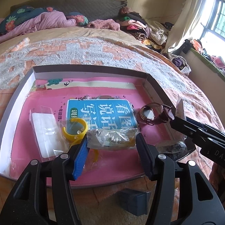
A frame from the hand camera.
What depth does the camera see the watch at x=149, y=115 at, in cm? The depth of the watch at x=149, y=115 is 20.0 cm.
how far is the bed at x=96, y=50 from the surface at x=35, y=111 in real life
In cm, please. The straight-line distance between the surface at x=35, y=111 and the bed at x=96, y=50 is 37.4 cm.
Range to the bed at x=96, y=50, in cm? The camera is separated from the bed at x=96, y=50 by 40.4 cm.
How far off is the surface at x=29, y=58 from the watch at x=149, y=115, in cm? The segment joining the watch at x=149, y=115 and the surface at x=29, y=58 has a length of 43.8 cm.
Is the surface at x=87, y=194 in excess of 20 cm from the lens? No.
At what distance from the camera does the surface at x=29, y=58 appear, in cm? The distance between the lens and the surface at x=29, y=58 is 26.5 cm.
With the surface at x=35, y=111 as zero, what's the depth of the surface at x=147, y=49, in cm? The distance from the camera to the surface at x=147, y=49 exceeds that to the surface at x=35, y=111 by 43.5 cm.
